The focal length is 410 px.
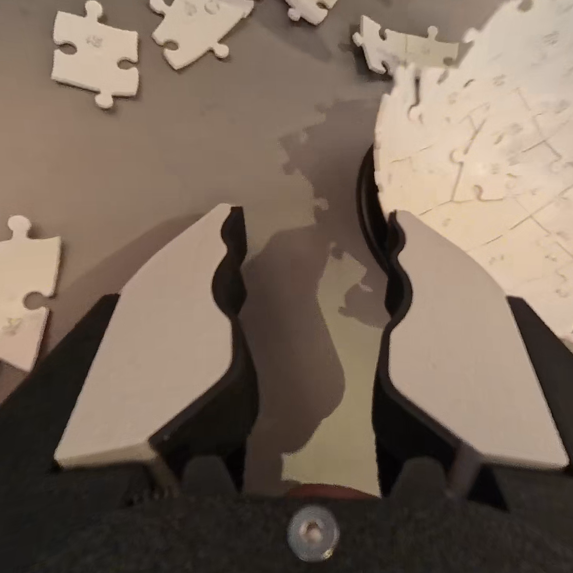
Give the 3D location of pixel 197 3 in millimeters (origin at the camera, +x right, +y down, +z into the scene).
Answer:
(-36, -116, 162)

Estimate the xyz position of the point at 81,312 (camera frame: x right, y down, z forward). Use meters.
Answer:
(-0.064, 0.007, 0.138)

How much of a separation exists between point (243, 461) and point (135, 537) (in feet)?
0.319

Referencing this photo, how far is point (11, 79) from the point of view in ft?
0.462

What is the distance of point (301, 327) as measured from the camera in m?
0.160

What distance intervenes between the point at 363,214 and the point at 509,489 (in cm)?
12.9

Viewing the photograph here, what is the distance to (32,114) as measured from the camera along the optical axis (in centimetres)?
14.1

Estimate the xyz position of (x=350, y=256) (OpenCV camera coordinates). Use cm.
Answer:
(2.8, -1.3, 17.0)

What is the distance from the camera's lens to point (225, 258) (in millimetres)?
102

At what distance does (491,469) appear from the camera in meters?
0.061

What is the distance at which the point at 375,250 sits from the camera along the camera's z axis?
17.2 centimetres

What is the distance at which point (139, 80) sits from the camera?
154 millimetres

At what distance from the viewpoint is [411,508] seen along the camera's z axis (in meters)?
0.053

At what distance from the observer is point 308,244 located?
6.51 inches

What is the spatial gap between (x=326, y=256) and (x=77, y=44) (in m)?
0.120
